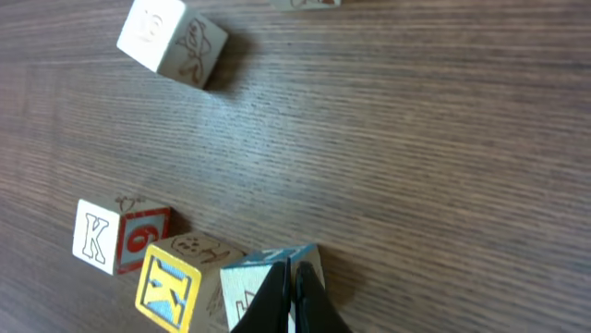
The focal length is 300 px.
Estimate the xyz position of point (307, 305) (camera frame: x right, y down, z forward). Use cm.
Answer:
(0.3, 3.0, 6.5)

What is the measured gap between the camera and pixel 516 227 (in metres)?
0.10

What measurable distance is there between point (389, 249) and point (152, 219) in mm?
111

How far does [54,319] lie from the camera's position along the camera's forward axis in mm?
196

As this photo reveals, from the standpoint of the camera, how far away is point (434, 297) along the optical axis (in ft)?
0.35

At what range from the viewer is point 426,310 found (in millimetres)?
108

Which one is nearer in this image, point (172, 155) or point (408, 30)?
point (408, 30)

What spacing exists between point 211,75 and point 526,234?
14.4 centimetres

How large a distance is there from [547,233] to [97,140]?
0.727ft

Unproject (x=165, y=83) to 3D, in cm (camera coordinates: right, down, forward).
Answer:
(-6.8, -4.4, 16.0)

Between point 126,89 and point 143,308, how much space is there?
119mm

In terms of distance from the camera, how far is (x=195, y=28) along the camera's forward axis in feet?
0.41

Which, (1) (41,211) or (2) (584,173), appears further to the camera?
(1) (41,211)

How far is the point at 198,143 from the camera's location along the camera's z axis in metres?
0.15

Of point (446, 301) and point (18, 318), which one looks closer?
point (446, 301)

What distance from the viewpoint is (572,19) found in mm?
93

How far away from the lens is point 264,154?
0.14 meters
